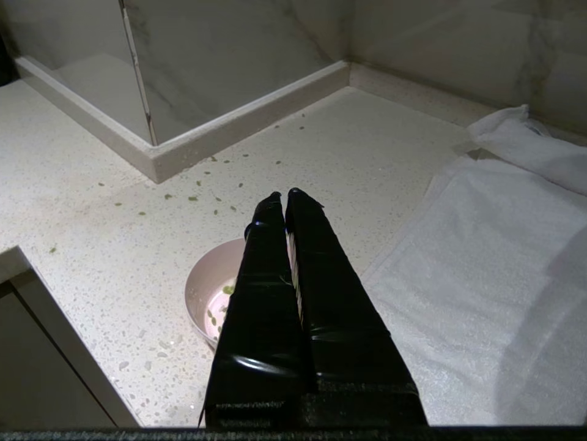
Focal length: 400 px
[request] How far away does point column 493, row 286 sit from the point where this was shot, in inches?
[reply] 15.5 in.
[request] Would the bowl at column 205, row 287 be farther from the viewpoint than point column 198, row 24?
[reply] No.
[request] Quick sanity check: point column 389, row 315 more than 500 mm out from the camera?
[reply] No.
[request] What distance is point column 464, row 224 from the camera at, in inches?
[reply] 17.9 in.
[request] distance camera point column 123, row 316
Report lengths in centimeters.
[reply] 35.5 cm.
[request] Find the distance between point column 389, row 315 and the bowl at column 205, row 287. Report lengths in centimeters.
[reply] 17.1 cm.
